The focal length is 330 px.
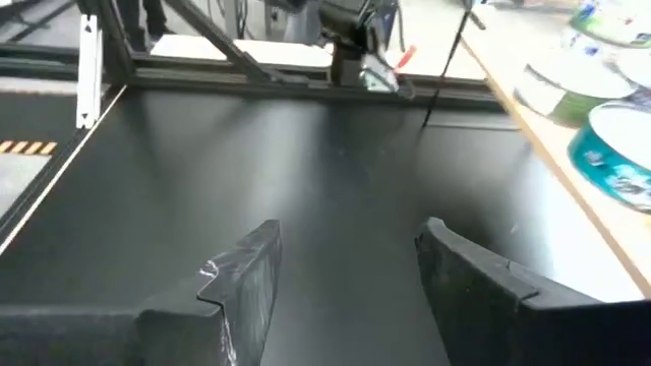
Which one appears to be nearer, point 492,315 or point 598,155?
point 492,315

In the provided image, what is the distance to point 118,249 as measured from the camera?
33.0cm

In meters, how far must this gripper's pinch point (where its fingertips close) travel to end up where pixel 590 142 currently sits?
0.223

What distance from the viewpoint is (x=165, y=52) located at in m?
0.563

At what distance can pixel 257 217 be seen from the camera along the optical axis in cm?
37.1

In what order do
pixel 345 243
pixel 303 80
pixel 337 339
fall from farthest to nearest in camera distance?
pixel 303 80
pixel 345 243
pixel 337 339

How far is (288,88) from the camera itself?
54.9cm

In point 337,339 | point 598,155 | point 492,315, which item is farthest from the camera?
point 337,339

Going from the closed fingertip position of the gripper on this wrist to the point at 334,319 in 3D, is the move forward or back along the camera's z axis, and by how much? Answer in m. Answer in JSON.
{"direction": "forward", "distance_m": 0.191}

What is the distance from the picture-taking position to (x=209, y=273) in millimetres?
69

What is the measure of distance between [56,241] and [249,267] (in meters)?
0.365

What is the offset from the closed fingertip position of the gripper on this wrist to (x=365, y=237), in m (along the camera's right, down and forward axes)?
(0.035, 0.044, 0.256)

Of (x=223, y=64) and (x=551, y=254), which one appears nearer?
(x=551, y=254)

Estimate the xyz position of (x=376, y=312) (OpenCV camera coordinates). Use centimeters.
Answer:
(4.9, 12.4, 30.8)

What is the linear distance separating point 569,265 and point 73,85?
0.729 m

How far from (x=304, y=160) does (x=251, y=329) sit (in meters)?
0.375

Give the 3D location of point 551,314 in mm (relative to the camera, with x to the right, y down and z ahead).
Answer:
(37, 22, 53)

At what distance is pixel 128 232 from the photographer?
345mm

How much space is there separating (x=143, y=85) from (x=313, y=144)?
30.8cm

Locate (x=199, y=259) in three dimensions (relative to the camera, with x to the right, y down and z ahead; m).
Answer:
(-0.124, 0.079, 0.330)

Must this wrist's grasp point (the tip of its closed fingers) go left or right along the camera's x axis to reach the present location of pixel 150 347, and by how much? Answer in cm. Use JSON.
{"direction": "left", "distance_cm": 3.0}

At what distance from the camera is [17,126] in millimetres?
442

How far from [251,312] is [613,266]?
1.486 feet

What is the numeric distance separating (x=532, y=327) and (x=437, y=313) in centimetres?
3.6

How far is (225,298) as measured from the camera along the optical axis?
0.060 meters

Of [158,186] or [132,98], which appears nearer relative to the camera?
[158,186]

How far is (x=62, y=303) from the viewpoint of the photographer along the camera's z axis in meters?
0.288
